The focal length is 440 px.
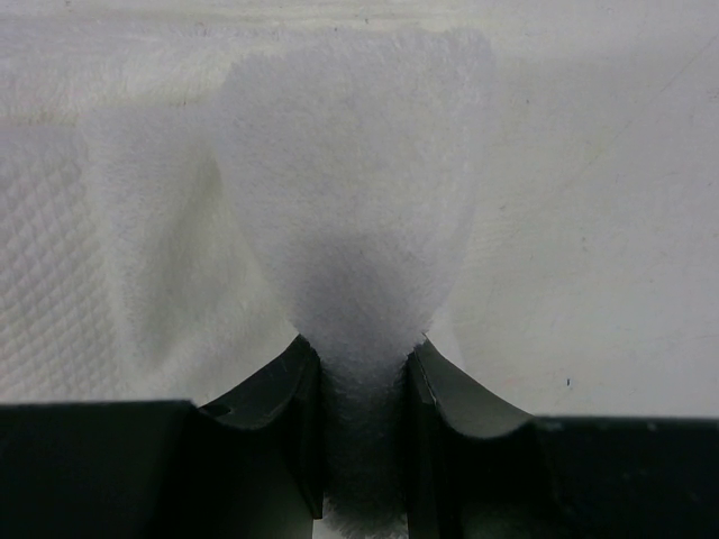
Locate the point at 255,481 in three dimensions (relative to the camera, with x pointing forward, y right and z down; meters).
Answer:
(0.051, -0.013, 0.025)

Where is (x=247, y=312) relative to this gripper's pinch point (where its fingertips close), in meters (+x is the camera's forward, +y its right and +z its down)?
(0.030, -0.048, -0.001)

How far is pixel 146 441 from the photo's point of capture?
0.031 m

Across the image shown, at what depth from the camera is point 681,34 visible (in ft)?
0.590

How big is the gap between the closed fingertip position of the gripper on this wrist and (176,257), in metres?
0.076

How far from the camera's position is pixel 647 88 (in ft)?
0.608

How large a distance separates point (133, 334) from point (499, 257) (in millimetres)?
160

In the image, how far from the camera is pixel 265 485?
0.054 m

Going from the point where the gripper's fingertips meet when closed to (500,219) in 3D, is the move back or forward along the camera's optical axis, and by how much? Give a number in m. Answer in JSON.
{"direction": "forward", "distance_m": 0.042}

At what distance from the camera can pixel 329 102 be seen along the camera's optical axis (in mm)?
119

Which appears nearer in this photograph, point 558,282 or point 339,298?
point 339,298

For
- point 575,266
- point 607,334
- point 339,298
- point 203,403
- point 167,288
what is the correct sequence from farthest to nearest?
point 607,334 → point 575,266 → point 203,403 → point 167,288 → point 339,298

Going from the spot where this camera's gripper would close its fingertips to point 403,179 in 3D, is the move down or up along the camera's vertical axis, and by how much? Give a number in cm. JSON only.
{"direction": "up", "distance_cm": 4.4}

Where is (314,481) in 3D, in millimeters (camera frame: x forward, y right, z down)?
(94, -11, 46)

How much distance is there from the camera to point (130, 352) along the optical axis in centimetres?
17.4

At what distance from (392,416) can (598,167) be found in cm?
15.2

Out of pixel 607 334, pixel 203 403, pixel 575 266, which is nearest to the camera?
pixel 203 403

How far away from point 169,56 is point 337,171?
7.6 centimetres

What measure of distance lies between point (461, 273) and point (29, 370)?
182 millimetres

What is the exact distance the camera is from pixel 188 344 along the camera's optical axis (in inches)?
7.02

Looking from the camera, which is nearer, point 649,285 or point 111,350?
point 111,350

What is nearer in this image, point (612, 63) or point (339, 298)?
point (339, 298)

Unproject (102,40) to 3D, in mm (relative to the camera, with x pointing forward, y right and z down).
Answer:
(136, -84, -74)

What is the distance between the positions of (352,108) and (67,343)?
143 mm

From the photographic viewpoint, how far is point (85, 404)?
1.27 inches

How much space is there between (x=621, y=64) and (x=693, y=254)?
114 millimetres

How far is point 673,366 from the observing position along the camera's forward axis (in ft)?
0.832
